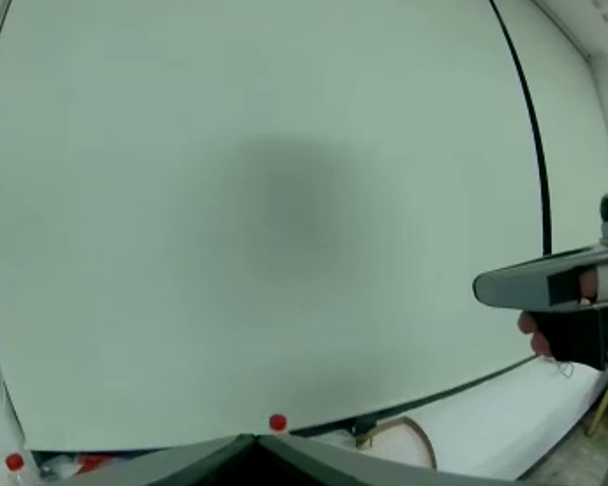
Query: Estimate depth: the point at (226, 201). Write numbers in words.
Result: Forty-nine centimetres.
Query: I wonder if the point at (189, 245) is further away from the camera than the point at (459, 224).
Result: Nope.
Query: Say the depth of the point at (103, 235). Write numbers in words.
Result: Forty centimetres.
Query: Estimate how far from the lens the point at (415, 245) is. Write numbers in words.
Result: Sixty-four centimetres.
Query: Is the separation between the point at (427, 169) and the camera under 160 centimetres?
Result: Yep.
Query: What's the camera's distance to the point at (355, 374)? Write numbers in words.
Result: Fifty-eight centimetres.
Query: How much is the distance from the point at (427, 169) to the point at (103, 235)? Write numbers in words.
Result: Seventy-three centimetres.
